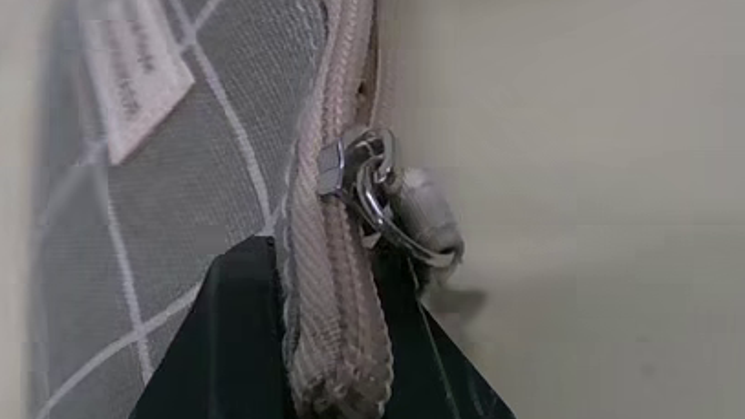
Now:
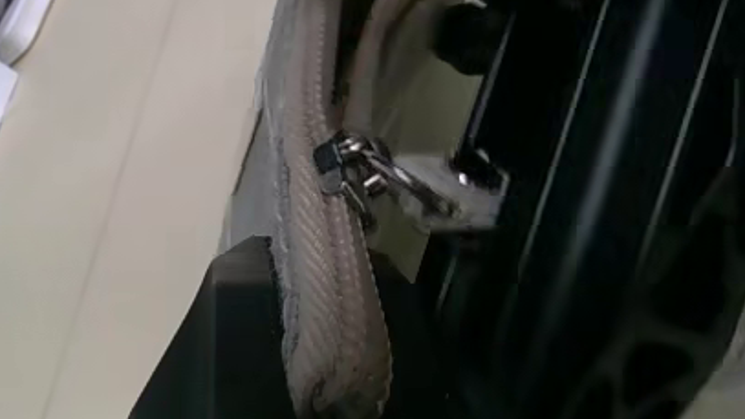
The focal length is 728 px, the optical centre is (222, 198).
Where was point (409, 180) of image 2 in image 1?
moved
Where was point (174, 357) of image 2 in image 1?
on the gripper
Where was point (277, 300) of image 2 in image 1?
on the gripper
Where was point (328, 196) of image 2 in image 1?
moved
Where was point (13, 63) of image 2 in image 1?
out of view
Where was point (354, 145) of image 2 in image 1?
on the gripper
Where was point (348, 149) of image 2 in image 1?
on the gripper
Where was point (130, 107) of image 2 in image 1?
out of view
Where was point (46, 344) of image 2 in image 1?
out of view
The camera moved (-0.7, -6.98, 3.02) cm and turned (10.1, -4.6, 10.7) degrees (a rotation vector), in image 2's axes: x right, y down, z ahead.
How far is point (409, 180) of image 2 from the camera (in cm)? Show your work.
Same point in image 1: it moved, so can't triangulate
Depth ≈ 7.2 cm
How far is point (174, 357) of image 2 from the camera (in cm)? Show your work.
Same point in image 1: it moves with the camera, so can't triangulate
Depth ≈ 6.7 cm
